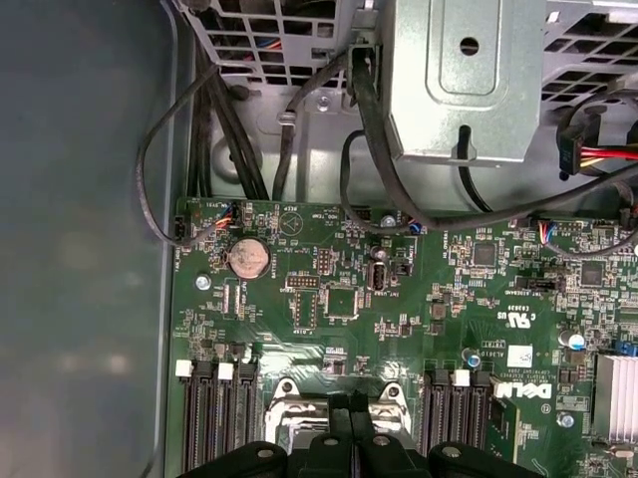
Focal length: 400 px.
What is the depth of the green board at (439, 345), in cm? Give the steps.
Physical size ≈ 22.7 cm
Edge pixels: (170, 337), (599, 350)
Apparent size = √((599 − 170)² + (350 − 337)²) = 429 px
Depth = focal length × physical size / apparent size = 400 × 22.7 / 429 = 21.2 cm
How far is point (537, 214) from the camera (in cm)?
19.6
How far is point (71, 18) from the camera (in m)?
0.118
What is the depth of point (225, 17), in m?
0.147
